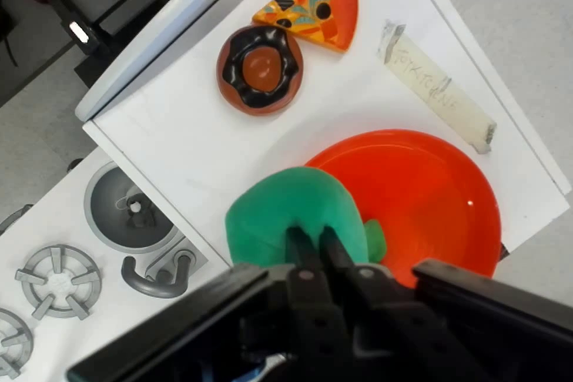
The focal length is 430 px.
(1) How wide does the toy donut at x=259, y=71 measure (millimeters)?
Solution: about 58 mm
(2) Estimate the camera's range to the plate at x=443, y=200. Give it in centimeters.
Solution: about 33.7 cm
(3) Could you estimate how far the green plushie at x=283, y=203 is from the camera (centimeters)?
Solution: about 17.4 cm
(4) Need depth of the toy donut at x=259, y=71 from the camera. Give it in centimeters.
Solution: about 28.7 cm
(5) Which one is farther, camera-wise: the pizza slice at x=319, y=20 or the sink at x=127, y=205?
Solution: the sink
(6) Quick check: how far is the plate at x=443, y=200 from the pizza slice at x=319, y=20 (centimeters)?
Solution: about 16.7 cm
